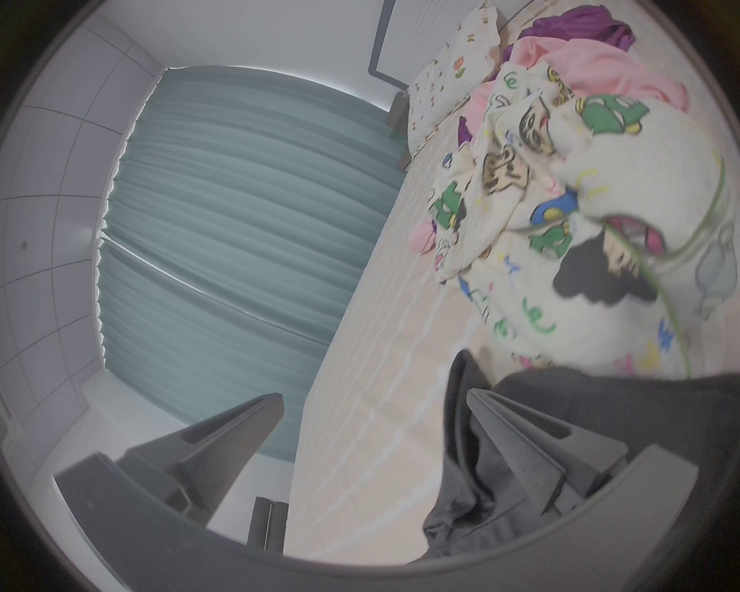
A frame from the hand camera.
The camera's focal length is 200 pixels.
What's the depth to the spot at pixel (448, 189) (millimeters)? about 161 millimeters
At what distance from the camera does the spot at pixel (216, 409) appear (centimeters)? about 142.9 centimeters
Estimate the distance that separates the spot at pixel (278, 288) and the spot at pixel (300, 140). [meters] about 1.025 meters
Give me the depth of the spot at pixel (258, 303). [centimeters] about 130.2 centimeters
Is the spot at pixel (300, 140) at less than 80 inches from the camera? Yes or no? yes
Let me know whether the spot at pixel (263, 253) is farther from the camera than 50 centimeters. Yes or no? yes
